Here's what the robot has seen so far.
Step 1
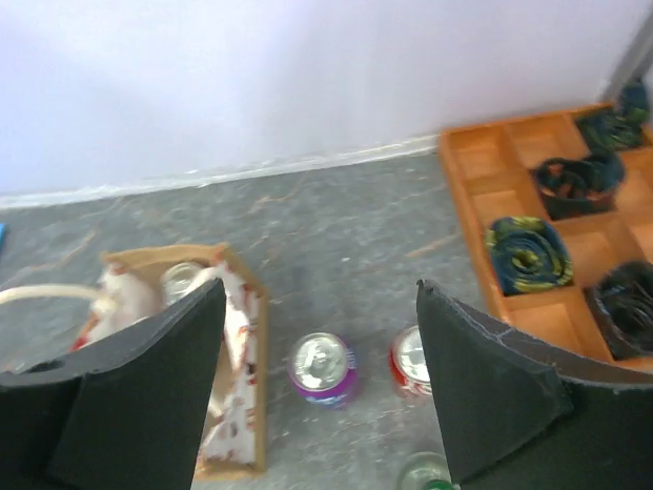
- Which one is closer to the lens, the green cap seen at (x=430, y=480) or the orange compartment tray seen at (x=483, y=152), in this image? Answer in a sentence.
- The green cap is nearer.
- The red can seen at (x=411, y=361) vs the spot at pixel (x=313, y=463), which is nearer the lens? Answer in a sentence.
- The red can seen at (x=411, y=361) sits closer.
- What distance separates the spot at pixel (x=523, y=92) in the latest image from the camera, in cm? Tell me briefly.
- Roughly 56.3 centimeters.
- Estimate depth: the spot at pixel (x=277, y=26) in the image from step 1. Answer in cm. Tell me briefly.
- 45.1 centimeters or so.
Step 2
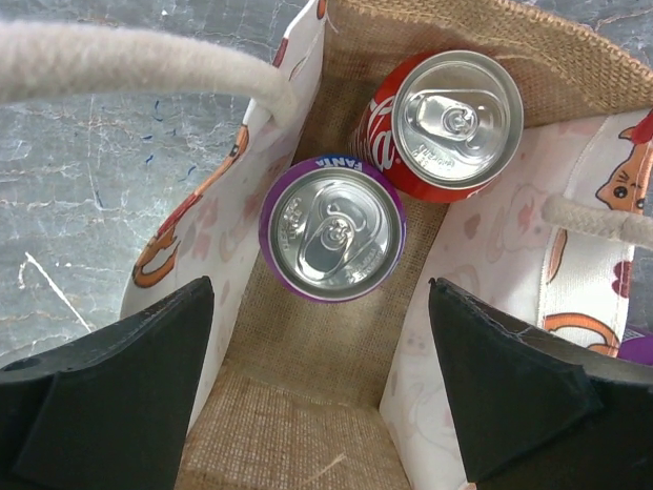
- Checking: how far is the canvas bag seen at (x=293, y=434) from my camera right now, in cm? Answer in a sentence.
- The depth is 20.7 centimeters.
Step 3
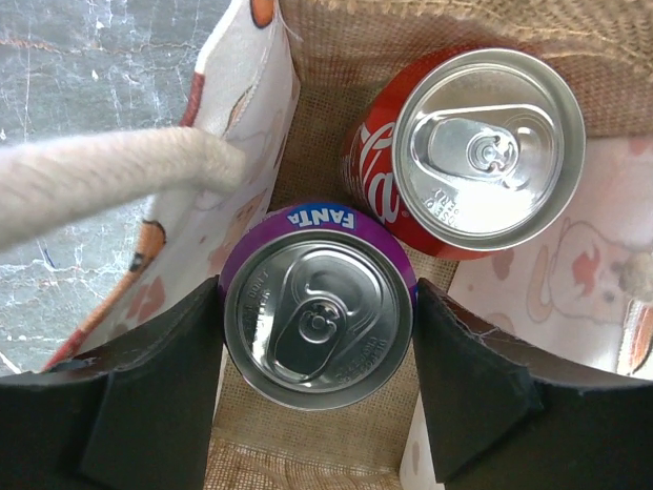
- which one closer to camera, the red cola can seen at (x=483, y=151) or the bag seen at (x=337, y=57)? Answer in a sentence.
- It's the red cola can.
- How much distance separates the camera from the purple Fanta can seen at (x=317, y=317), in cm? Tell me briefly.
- Maybe 11.7 centimeters.
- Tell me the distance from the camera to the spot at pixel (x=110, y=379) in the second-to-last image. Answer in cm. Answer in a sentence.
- I'd estimate 7.8 centimeters.
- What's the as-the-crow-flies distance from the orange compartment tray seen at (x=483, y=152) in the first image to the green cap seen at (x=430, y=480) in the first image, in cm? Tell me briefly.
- Best guess: 43.5 centimeters.
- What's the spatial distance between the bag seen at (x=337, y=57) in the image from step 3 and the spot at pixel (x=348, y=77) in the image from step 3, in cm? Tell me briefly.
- Approximately 3.1 centimeters.
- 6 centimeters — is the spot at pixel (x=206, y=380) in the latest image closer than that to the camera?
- No.
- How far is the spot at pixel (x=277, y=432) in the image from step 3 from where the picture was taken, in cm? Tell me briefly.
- 24.2 centimeters.
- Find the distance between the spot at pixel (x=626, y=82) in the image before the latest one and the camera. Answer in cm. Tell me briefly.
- Around 12.9 centimeters.
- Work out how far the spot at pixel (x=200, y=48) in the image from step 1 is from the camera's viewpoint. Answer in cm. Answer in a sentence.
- The depth is 46.7 centimeters.
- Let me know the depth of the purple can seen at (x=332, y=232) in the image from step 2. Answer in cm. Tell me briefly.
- Roughly 16.6 centimeters from the viewpoint.
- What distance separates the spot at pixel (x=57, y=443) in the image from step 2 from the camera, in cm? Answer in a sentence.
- I'd estimate 6.3 centimeters.
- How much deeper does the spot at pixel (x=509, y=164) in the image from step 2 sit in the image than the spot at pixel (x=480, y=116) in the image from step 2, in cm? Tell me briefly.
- 4.3 centimeters.
